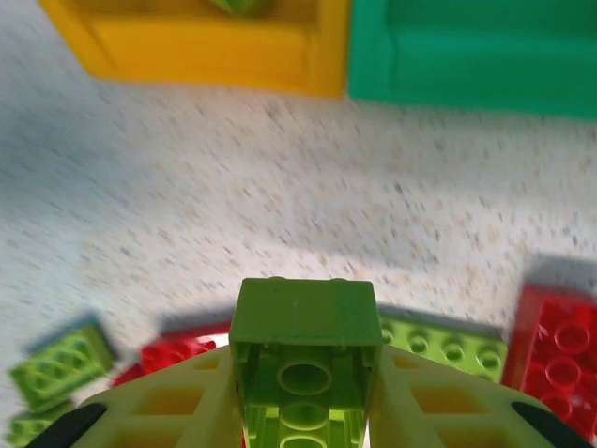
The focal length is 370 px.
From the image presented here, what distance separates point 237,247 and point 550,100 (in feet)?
0.49

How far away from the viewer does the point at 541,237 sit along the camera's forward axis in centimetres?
16.7

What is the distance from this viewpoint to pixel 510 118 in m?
0.16

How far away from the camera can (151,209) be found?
20.5 cm

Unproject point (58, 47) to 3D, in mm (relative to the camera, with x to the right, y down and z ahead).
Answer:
(-134, -99, 205)

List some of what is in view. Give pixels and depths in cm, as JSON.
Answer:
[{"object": "lime green brick", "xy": [305, 327], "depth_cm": 8.2}, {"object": "bins", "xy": [214, 41], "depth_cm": 14.5}]

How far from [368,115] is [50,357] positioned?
0.23 m

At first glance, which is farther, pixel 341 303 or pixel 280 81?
pixel 280 81

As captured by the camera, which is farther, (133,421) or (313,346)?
(313,346)

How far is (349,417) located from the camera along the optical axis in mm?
88

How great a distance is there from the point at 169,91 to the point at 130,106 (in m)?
0.03

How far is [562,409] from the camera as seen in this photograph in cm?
15.4

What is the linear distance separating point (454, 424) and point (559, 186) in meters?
0.15

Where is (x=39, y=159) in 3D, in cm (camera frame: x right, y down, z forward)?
(-15.3, -3.8, 21.6)

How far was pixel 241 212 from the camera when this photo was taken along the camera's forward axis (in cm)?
19.5

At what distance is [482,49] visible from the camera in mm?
122

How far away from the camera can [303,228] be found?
0.19 metres

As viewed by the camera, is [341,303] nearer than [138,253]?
Yes
